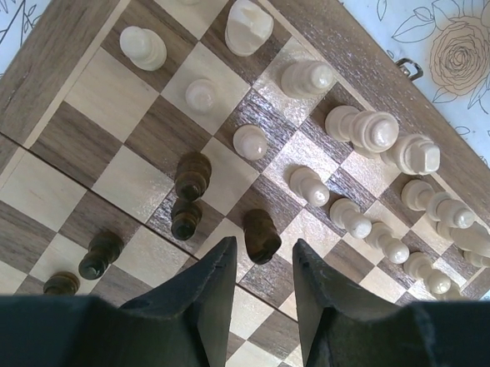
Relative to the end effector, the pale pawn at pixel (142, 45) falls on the left.
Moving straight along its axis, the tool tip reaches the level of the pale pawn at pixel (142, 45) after 3.9 cm.
